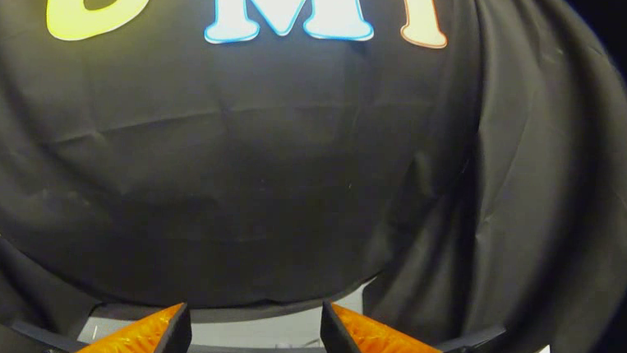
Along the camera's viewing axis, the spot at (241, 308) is 91.8 centimetres out.
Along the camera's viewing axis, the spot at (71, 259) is 60.4 centimetres out.
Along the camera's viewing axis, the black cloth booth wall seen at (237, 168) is 63.6 centimetres out.
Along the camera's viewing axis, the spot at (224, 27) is 46.6 centimetres out.
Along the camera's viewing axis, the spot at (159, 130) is 53.8 centimetres out.
